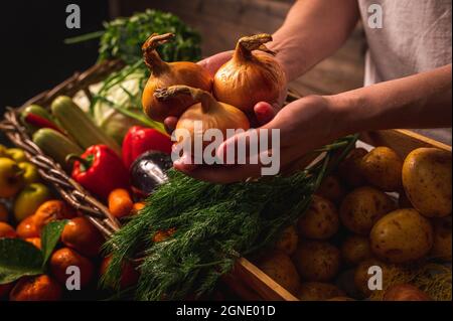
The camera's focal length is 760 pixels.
Farther one, the dark purple vegetable or the yellow onion located at (204,112)? Tell me briefly.
Answer: The dark purple vegetable, I'd say.
What's the z-distance of the red bell pepper located at (100,170) from the camera in centimeters? Round it. Answer in a sentence.
Answer: Its depth is about 115 centimeters.
how far away is the fresh dill bunch from the camera in this shot
Measure in centimeters. Round it. Answer in a sentence.
Answer: I'd estimate 90 centimeters.
Does the camera see the spot at pixel (425,176) from a shorter distance than the spot at pixel (108,180)?
Answer: yep
Which one is more in the foreground, the spot at pixel (291,45) or the spot at pixel (450,77)? Answer in a sentence.
Answer: The spot at pixel (450,77) is nearer.
Find the real distance, not the image one, between the red bell pepper located at (100,170) and the dark purple vegetable located at (150,171). Measure in centimeters. Round it. Tell me briefly.
Answer: Roughly 10 centimeters in a straight line.
